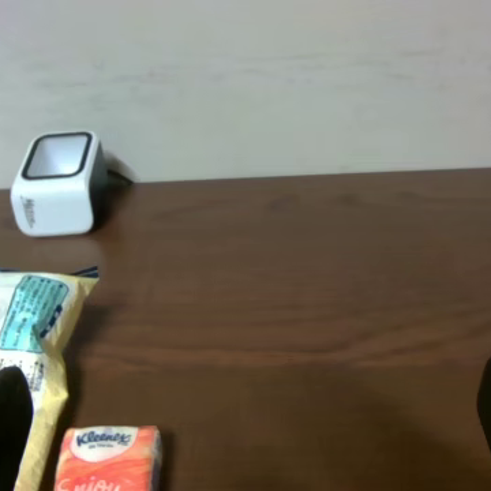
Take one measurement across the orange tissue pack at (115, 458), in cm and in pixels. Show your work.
True size ≈ 5.2 cm
Endpoints: (59, 458), (160, 458)
Size in the image = 160 - 59 = 101 px
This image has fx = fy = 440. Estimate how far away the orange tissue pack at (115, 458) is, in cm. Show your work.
Distance = focal length * true size / size in the image = 440 * 5.2 / 101 = 22.7 cm
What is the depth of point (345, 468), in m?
0.249
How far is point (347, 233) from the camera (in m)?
0.470
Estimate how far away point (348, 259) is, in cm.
42.7
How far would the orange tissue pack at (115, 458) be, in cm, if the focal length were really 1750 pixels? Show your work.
Distance = focal length * true size / size in the image = 1750 * 5.2 / 101 = 90.1 cm
